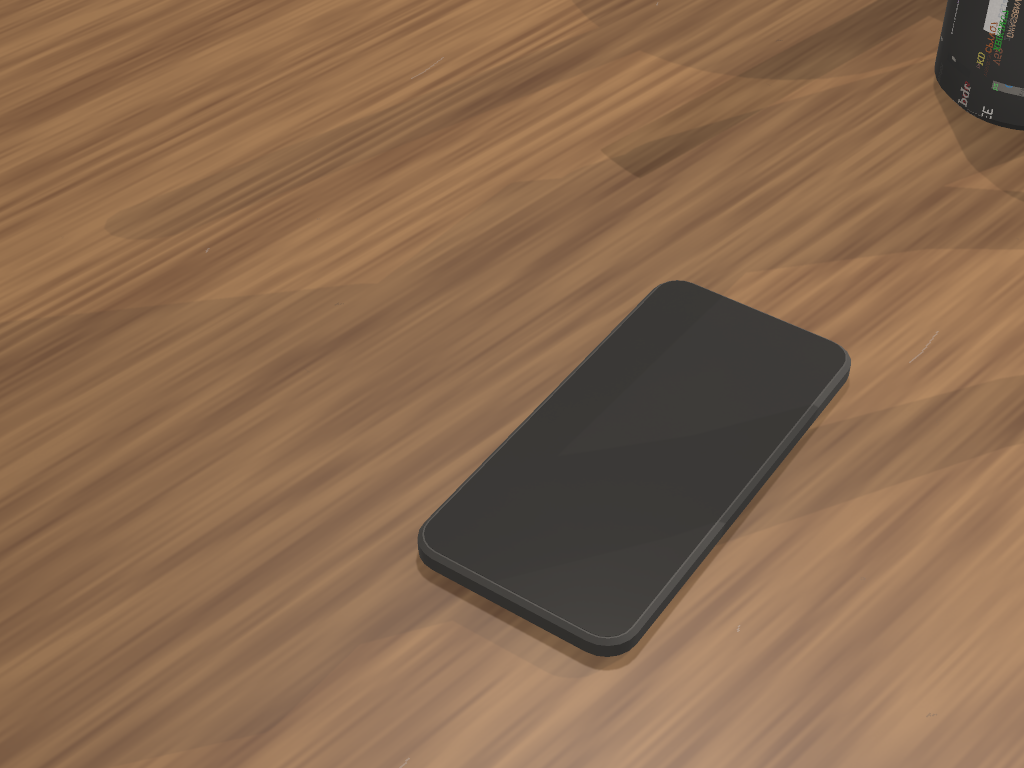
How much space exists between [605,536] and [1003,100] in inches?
11.04

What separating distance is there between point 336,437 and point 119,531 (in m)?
0.076

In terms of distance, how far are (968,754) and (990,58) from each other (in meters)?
0.311

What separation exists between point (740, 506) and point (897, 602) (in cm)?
5.5

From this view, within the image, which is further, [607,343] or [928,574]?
[607,343]

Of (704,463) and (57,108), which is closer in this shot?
(704,463)

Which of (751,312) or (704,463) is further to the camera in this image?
(751,312)

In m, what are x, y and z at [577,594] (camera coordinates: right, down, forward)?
(0.019, 0.061, 0.493)

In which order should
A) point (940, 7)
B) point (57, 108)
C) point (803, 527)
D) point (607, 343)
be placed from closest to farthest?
point (803, 527), point (607, 343), point (57, 108), point (940, 7)

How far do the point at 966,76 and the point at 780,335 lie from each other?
0.171m

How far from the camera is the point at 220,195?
64.8cm

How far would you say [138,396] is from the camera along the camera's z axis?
56.6cm

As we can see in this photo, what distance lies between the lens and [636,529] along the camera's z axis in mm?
511

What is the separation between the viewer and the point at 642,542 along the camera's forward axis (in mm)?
508

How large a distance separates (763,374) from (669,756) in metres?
0.151

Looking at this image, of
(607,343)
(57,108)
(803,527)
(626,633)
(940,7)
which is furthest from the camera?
(940,7)

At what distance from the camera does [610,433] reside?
1.778ft

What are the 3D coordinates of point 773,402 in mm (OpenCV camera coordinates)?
(85, 6, 553)

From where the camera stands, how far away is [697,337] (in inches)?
22.69

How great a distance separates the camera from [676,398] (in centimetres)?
55.4

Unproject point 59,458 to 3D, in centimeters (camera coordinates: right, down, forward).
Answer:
(-14.5, 2.4, 54.4)

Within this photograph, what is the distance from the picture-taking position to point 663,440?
54.0 cm

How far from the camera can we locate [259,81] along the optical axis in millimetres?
707
